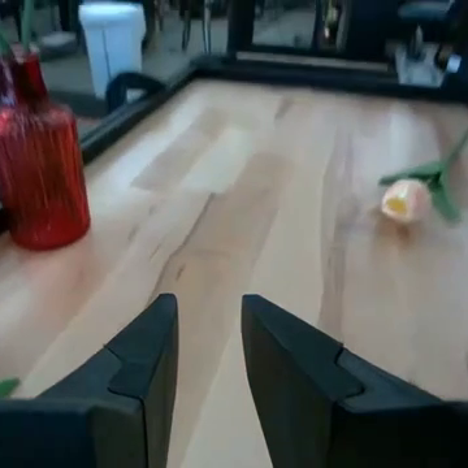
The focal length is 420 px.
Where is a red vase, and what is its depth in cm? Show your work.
Location: (34, 161)
Opposite edges: (11, 68), (62, 245)
Span in the image = sqrt((62 - 11)^2 + (245 - 68)^2) = 184 px
Real span ≈ 11.8 cm
Depth = focal length * real span / span in the image = 420 * 11.8 / 184 = 26.9 cm
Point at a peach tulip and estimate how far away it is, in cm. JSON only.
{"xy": [402, 200], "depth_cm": 29.6}
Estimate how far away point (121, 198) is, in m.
0.353
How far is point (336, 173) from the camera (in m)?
0.383
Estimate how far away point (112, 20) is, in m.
2.662
